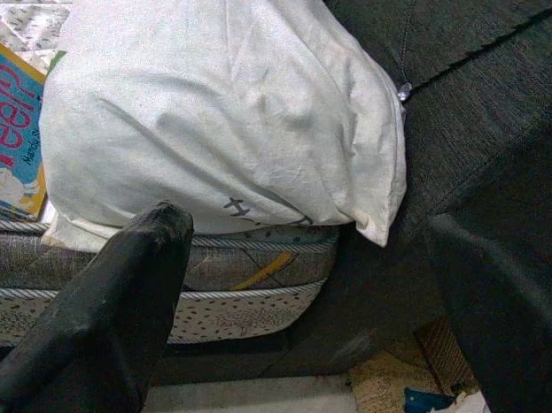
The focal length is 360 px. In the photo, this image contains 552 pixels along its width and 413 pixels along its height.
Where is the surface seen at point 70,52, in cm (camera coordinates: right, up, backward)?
(-17.0, 12.8, -29.7)

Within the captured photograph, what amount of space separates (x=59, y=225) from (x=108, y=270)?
266mm

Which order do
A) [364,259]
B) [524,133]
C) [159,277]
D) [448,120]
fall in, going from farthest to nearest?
[364,259] → [448,120] → [524,133] → [159,277]

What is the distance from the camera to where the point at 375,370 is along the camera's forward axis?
74.3 cm

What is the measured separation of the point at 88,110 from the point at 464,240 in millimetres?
271

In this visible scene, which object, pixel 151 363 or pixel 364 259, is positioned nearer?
pixel 151 363

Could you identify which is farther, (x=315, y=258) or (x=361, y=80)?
(x=315, y=258)

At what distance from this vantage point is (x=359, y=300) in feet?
1.403

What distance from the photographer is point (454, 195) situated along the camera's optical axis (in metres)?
0.290

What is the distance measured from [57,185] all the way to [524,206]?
0.379 metres

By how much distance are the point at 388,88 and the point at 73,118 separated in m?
0.260

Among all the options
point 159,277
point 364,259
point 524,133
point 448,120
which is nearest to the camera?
point 159,277

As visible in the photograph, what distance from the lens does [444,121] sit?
1.009 feet

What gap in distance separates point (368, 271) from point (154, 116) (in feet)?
0.849

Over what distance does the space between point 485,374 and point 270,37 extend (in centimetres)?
28.6

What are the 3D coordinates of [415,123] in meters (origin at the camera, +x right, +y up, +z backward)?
(0.132, 0.079, -0.337)

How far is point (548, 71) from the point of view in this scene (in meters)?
0.232

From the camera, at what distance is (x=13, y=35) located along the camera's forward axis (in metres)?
0.444

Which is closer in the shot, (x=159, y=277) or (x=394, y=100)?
(x=159, y=277)

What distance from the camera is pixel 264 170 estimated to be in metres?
0.278

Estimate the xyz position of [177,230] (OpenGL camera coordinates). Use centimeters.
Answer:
(-2.4, -0.6, -8.8)

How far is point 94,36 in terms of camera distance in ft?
0.973

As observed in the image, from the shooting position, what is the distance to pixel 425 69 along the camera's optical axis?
33.4 cm
